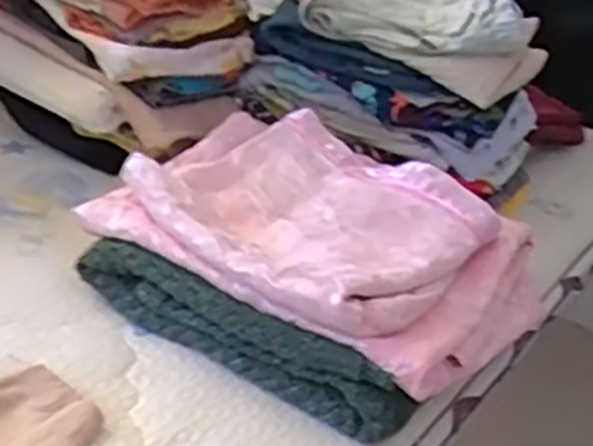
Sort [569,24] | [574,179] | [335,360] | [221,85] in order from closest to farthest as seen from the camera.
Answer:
[335,360], [221,85], [574,179], [569,24]

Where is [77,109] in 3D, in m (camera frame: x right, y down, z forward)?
(-0.215, -0.112, 0.843)

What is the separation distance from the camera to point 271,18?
0.874 metres

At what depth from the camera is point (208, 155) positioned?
768mm

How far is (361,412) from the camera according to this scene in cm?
56.8

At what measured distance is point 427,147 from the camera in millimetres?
838

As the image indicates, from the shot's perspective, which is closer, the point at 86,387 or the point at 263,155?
the point at 86,387

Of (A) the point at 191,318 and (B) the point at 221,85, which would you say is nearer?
(A) the point at 191,318

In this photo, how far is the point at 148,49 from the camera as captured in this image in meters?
0.819

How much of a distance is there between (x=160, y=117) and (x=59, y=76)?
11.6cm

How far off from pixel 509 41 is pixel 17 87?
49.8 centimetres

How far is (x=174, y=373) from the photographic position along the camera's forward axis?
0.620 meters

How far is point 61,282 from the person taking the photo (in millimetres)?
702

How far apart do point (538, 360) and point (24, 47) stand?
1.046 metres

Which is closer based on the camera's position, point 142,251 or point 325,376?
point 325,376

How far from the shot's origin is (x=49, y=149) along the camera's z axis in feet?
2.949

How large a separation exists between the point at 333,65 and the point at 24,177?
32.9cm

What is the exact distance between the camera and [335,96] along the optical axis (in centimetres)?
86.4

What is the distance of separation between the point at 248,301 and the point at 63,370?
14.4 cm

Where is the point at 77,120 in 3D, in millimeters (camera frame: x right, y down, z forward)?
(-216, -101, 845)

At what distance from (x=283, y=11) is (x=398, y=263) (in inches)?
13.95

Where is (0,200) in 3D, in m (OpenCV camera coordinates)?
(-0.284, -0.021, 0.817)

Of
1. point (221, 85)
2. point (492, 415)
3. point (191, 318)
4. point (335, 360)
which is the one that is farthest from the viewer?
point (492, 415)
